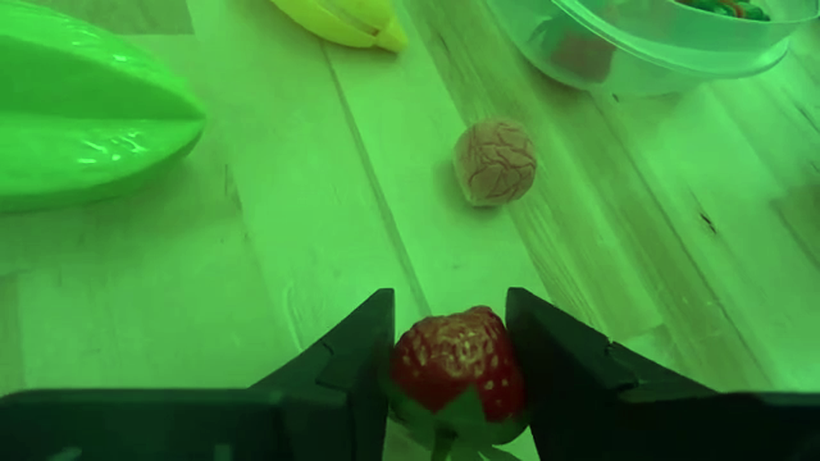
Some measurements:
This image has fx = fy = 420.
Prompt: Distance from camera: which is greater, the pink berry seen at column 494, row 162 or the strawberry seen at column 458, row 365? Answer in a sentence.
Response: Measured from the camera, the farther of the pink berry seen at column 494, row 162 and the strawberry seen at column 458, row 365 is the pink berry.

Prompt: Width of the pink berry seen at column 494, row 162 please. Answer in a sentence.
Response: In reality, the pink berry seen at column 494, row 162 is 2.6 centimetres wide.

